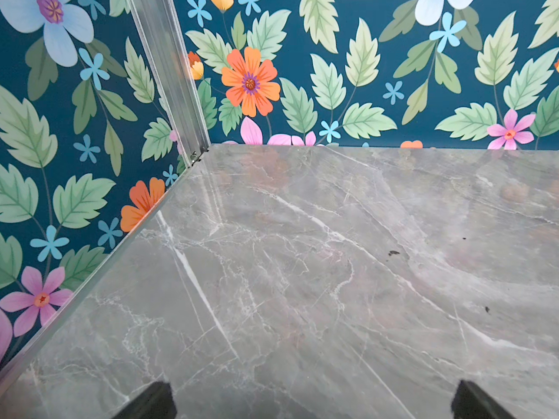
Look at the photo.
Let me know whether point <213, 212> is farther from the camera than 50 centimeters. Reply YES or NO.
NO

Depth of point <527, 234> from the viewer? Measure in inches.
9.6 inches or so.

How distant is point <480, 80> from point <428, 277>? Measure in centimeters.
Approximately 26.5 centimeters.

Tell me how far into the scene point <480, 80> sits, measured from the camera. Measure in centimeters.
Its depth is about 34.0 centimeters.

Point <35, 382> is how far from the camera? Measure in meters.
I'd estimate 0.212 meters.

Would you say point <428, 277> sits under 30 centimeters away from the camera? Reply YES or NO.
YES

